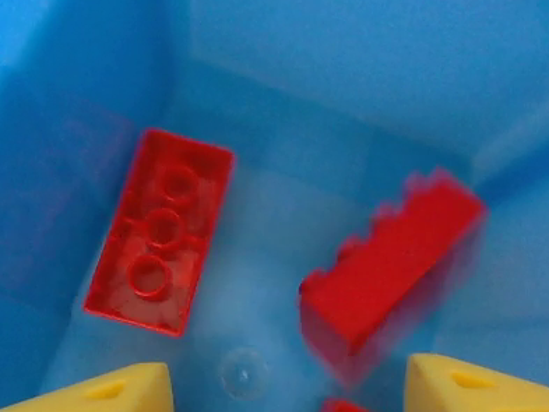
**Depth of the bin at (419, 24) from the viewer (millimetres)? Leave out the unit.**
162

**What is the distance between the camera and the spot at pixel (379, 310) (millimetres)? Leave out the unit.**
158

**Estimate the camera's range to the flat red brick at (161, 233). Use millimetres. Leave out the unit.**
180

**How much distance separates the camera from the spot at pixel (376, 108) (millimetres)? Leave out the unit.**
211

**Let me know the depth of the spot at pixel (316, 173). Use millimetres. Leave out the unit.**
215

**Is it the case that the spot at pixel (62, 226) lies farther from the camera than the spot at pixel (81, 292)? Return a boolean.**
False

